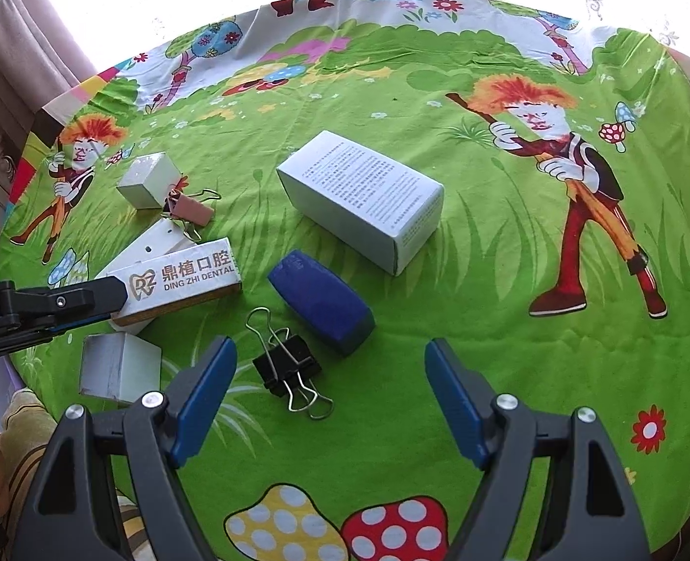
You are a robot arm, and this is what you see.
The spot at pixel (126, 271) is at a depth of 14.5 cm.
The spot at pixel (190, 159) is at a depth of 25.0 cm.
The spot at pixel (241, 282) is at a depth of 17.4 cm.
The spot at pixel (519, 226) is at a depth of 15.8 cm.
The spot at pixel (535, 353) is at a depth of 12.6 cm.
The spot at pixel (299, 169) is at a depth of 15.5 cm.
